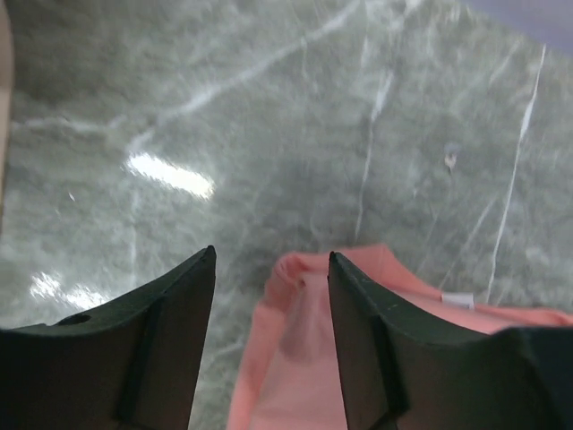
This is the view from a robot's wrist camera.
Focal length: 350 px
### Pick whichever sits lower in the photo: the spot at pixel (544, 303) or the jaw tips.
The spot at pixel (544, 303).

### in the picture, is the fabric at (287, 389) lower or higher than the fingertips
Lower.

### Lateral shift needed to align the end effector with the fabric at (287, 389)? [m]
Right by 0.008 meters.

